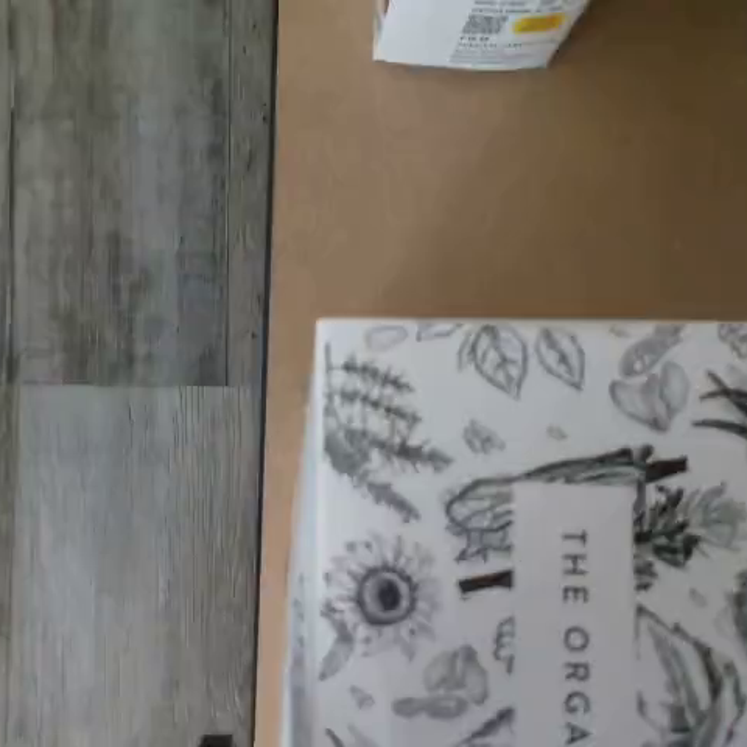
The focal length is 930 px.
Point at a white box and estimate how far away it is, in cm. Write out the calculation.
Pixel: (472, 35)
Endpoints: (375, 35), (567, 35)
Size in the image = 567 - 375 = 192 px
Real size ≈ 5.8 cm
Depth = focal length × real size / size in the image = 930 × 5.8 / 192 = 28.1 cm
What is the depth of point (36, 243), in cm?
37.9
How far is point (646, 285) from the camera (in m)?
0.309
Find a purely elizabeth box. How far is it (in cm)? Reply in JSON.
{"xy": [543, 556], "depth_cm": 11.5}
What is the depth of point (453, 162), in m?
0.311
